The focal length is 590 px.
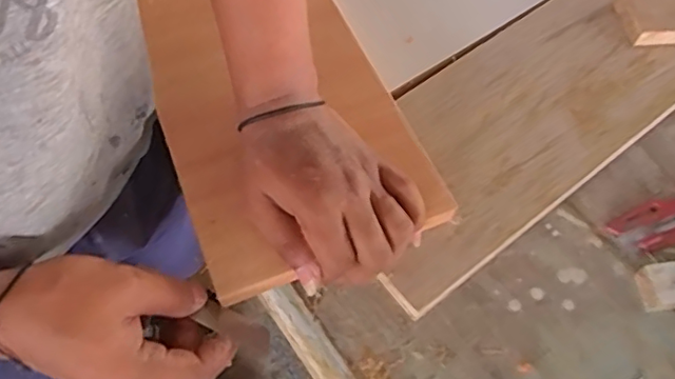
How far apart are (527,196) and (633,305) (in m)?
0.097

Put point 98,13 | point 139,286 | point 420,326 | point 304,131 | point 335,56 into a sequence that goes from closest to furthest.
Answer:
point 98,13
point 139,286
point 304,131
point 420,326
point 335,56

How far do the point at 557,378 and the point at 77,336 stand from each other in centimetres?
28.0

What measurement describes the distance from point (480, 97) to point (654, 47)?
0.501 feet

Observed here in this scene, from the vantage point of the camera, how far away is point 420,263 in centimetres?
38.9

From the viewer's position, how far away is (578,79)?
0.467m

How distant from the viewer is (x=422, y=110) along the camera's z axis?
1.496 feet

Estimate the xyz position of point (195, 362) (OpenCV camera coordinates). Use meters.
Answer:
(-0.077, 0.093, 0.325)

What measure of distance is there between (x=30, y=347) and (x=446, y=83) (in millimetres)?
335

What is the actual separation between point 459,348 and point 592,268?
0.373 feet

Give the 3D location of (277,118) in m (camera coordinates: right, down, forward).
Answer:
(-0.037, -0.044, 0.355)

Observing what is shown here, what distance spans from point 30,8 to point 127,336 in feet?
0.561

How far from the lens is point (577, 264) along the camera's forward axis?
42.2 centimetres

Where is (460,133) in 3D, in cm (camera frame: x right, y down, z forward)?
(9.2, -4.4, 44.7)

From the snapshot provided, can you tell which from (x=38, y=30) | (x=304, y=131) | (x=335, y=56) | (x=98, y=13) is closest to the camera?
(x=38, y=30)

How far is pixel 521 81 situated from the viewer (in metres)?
0.462

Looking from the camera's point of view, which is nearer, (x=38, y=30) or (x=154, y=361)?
(x=38, y=30)

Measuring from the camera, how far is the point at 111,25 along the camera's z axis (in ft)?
0.990

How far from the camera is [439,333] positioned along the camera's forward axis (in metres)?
0.390

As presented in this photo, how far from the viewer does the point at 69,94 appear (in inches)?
10.66

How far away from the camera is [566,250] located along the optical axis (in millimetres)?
427

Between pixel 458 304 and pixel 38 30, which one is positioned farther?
pixel 458 304

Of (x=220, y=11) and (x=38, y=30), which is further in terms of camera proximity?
(x=220, y=11)
